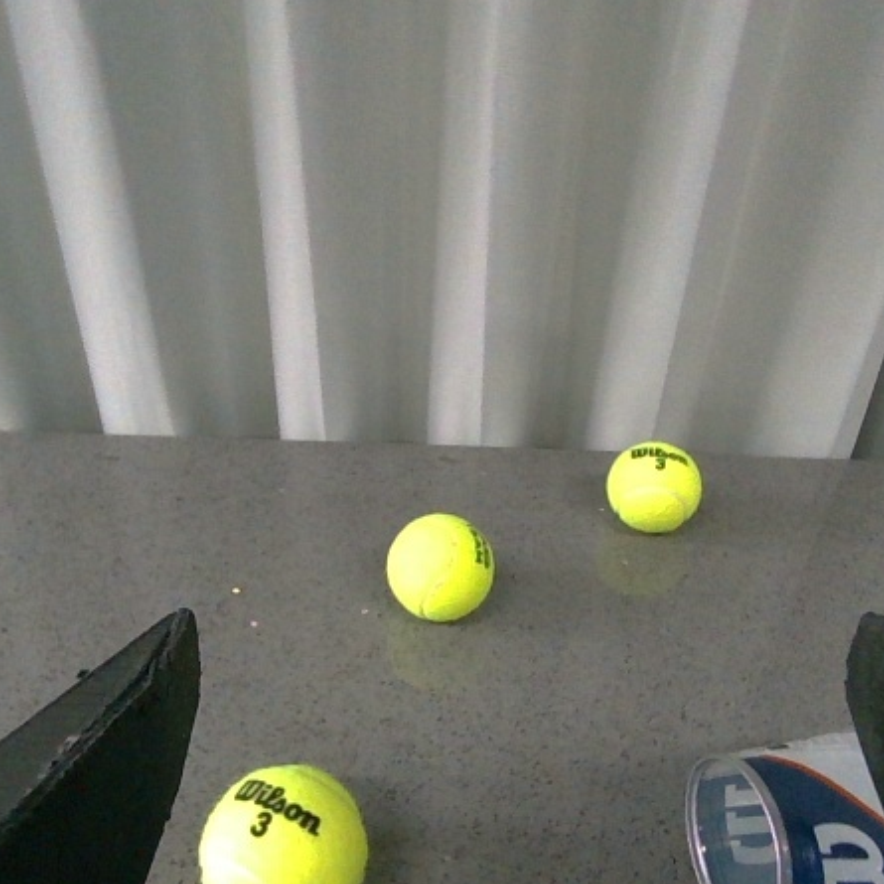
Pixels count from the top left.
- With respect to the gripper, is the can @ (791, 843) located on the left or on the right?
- Right
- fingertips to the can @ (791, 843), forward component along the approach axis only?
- About 101 millimetres
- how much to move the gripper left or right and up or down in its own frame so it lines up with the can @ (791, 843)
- Right: 116 millimetres; down: 184 millimetres
